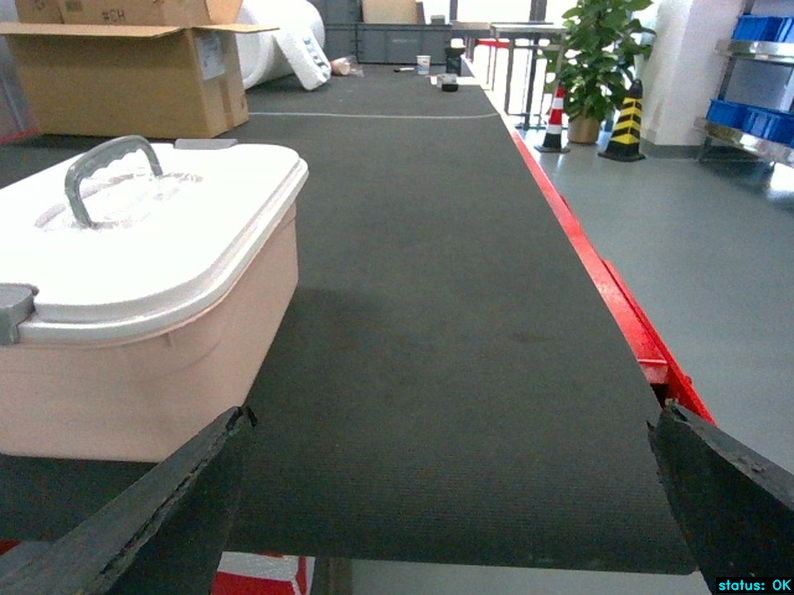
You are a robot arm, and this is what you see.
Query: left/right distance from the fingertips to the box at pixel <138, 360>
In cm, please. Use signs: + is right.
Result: -16.2
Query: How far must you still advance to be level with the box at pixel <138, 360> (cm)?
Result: 14.8
